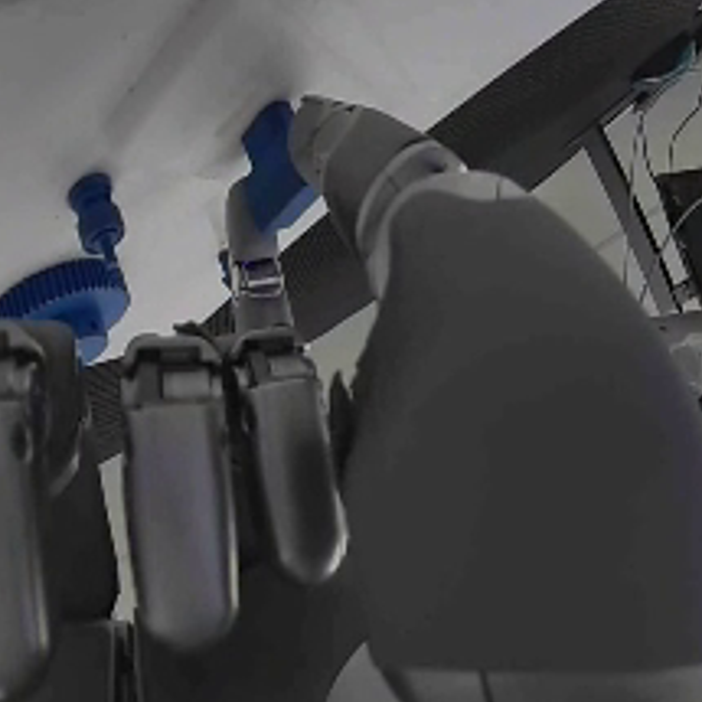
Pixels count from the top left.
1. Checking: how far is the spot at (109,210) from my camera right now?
Approx. 0.115 m.
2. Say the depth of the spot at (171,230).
Approx. 0.172 m.
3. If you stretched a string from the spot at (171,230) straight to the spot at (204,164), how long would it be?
Approx. 0.048 m.
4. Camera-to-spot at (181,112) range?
Approx. 0.103 m.
